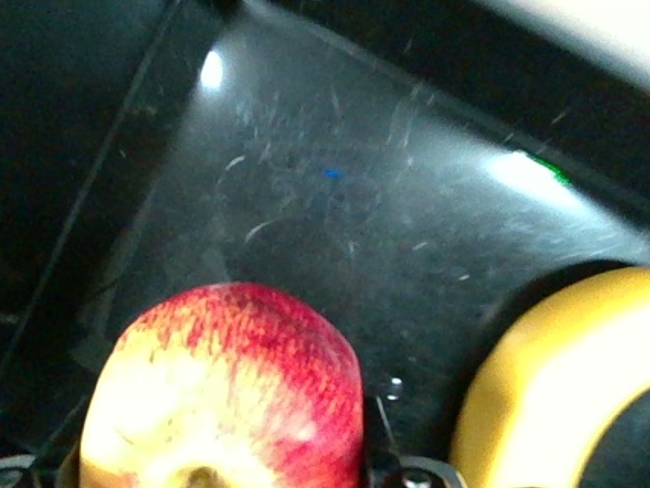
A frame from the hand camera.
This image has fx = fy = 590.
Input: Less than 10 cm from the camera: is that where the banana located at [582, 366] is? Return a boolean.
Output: False
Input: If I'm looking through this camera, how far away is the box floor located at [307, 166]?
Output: ~23.1 cm.
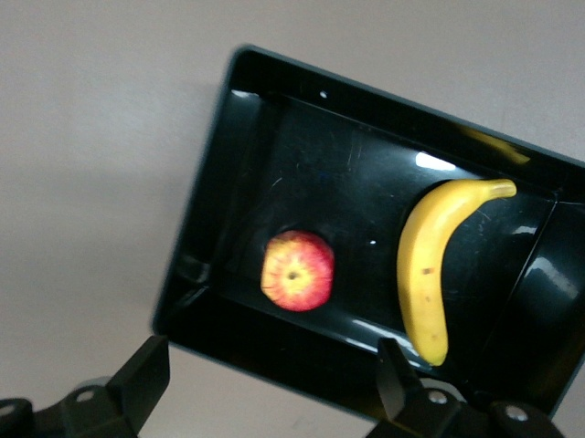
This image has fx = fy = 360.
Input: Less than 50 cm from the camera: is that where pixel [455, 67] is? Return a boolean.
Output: True
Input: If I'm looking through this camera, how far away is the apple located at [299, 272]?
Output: ~30.5 cm.
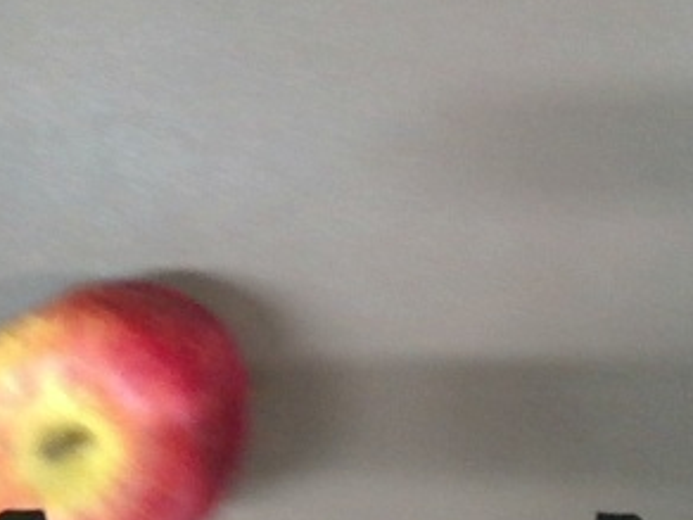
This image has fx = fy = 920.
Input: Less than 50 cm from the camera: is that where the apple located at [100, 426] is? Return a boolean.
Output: True
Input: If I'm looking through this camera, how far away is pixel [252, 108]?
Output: ~26.2 cm.
